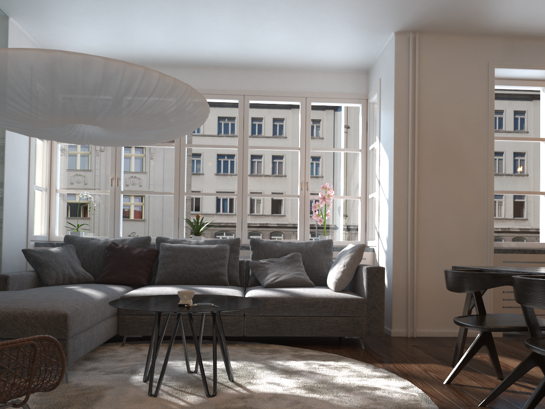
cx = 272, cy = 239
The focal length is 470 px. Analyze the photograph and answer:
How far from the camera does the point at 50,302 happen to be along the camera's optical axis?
111 inches

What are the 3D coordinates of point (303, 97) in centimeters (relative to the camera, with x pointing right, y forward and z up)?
(35, 524, 159)

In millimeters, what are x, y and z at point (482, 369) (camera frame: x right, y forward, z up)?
(1382, 3098, -855)

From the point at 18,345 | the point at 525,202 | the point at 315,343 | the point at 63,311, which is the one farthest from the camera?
the point at 525,202

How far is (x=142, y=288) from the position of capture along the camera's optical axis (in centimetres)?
387

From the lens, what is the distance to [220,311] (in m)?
2.26

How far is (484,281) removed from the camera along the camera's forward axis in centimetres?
238

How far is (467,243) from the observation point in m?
4.33

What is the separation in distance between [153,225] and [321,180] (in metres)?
22.1

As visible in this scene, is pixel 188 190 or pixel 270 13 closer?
pixel 270 13

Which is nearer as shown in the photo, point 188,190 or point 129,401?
point 129,401

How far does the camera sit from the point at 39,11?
4060mm

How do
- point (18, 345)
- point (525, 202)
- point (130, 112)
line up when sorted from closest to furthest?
point (18, 345)
point (130, 112)
point (525, 202)

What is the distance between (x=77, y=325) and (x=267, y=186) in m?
57.3

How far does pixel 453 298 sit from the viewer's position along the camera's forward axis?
14.2 ft

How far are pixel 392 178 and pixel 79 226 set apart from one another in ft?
10.5

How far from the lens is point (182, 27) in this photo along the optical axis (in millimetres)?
4304

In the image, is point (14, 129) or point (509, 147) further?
point (509, 147)

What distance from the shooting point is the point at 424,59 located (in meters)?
4.35

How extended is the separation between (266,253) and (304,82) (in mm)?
2065

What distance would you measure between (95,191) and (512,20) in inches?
171

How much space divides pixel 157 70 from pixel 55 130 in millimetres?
2661

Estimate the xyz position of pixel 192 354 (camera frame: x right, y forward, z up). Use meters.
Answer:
(-0.57, 3.36, -0.82)
